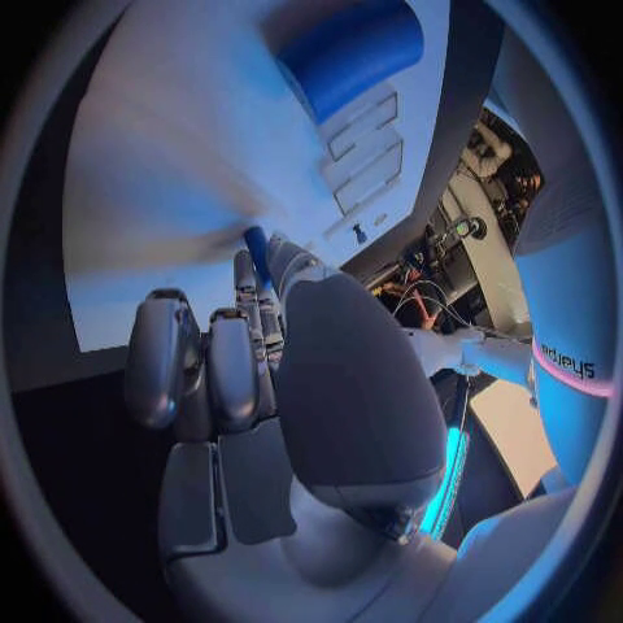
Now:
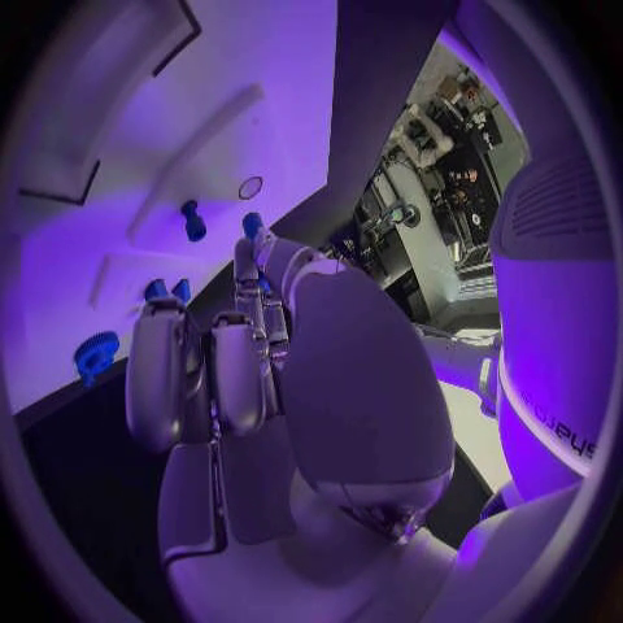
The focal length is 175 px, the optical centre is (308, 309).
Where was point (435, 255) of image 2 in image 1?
[502, 270]
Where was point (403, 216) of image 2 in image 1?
[468, 229]
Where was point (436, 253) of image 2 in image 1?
[504, 269]
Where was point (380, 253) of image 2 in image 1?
[446, 267]
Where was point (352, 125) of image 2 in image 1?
[428, 179]
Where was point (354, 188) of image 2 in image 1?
[429, 209]
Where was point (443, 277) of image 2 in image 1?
[511, 295]
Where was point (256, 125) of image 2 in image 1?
[390, 191]
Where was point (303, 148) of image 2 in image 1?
[403, 197]
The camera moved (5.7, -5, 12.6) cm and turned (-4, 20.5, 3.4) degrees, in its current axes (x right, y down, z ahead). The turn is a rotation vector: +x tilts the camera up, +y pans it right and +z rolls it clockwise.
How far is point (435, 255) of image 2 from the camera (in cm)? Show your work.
Match in image 1: (502, 270)
Lens distortion: too large to triangulate
Depth ≈ 244.3 cm
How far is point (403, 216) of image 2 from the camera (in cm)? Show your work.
Match in image 1: (468, 229)
Lens distortion: too large to triangulate
Depth ≈ 137.6 cm
